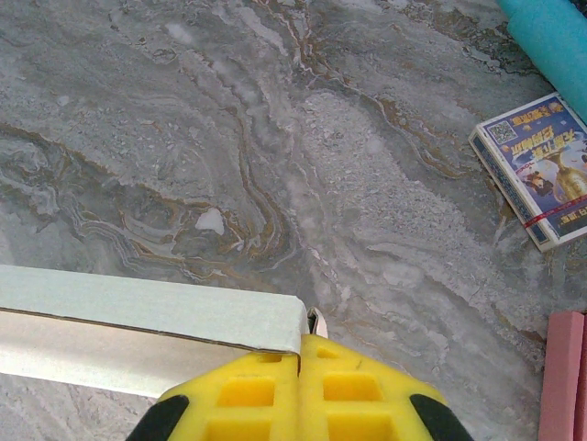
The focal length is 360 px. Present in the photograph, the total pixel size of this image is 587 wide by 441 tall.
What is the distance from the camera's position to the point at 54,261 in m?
0.258

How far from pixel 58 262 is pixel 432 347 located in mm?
261

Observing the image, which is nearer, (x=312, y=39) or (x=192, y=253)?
(x=192, y=253)

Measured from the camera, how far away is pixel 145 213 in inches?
10.26

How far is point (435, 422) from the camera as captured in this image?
0.182ft

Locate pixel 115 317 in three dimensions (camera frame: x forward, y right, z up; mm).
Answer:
(86, -43, -23)

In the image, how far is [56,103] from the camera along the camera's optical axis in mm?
303

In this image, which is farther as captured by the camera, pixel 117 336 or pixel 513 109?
pixel 513 109

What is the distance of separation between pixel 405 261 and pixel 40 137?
30.4 cm

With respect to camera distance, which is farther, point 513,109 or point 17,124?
point 17,124

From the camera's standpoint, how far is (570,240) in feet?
0.671

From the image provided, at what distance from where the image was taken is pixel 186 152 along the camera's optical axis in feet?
0.894

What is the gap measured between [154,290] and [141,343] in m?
0.013

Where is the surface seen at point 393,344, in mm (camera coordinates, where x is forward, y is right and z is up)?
(214, 59, -74)

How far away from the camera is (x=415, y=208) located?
9.40 inches

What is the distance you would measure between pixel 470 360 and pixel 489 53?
0.221 m

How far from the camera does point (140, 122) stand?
0.286 metres

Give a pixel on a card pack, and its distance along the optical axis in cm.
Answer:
(537, 169), 21.8 cm
